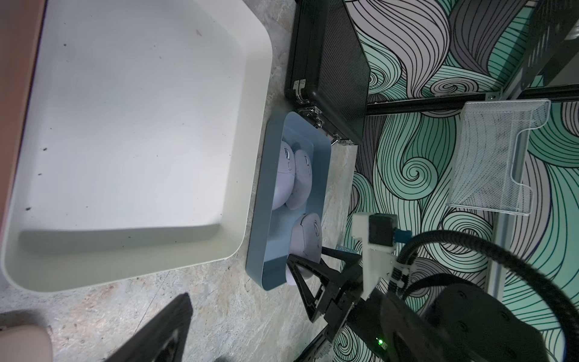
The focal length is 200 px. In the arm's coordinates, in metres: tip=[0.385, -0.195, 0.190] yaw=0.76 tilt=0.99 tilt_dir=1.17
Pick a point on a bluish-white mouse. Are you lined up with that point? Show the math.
Bluish-white mouse: at (302, 182)
Going straight down, the gripper lands at: (139, 225)
Error right in the image: about 0.250 m
Error up in the image: about 0.015 m
Image right, in the arm's axes = (cos(yaw), sin(yaw)) = (cos(0.76), sin(0.76)) = (0.725, 0.689)
Image up, in the arm's axes = (-sin(yaw), cos(yaw)) = (-0.689, 0.725)
Move = error right * image right + error up * image up = 0.250 * (0.725, 0.689) + 0.015 * (-0.689, 0.725) = (0.171, 0.183) m
New position = tip + move = (0.385, -0.195) + (0.171, 0.183) = (0.556, -0.012) m
Distance to move = sqrt(0.171^2 + 0.183^2) = 0.250 m
Lined up (within 0.02 m)? 0.250 >= 0.02, so no
